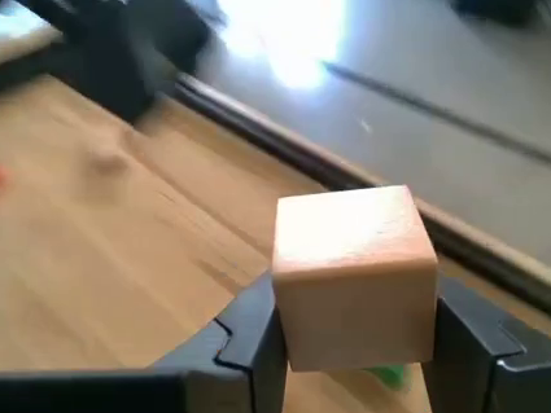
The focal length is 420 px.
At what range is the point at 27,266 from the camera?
1.286 feet

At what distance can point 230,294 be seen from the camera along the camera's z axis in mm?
352

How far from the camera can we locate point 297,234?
0.089 metres

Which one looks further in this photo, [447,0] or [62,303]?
[447,0]

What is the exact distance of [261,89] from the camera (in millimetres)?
2194

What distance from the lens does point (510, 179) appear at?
5.307 ft

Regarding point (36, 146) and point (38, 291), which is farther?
point (36, 146)

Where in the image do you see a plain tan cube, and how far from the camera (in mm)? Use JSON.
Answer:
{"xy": [354, 275], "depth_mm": 78}

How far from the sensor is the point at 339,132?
189.7 cm

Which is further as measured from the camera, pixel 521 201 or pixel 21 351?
pixel 521 201

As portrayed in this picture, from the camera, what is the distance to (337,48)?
2.428 metres

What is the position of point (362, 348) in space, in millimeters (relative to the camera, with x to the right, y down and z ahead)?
(18, 30, 87)

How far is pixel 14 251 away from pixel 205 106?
0.261 metres

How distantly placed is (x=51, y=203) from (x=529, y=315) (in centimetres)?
45.3

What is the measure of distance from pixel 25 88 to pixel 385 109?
5.496 ft

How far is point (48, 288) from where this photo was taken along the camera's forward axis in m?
0.373

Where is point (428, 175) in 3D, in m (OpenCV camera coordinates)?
(0.621, -0.126, 1.662)

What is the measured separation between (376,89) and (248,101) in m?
0.653
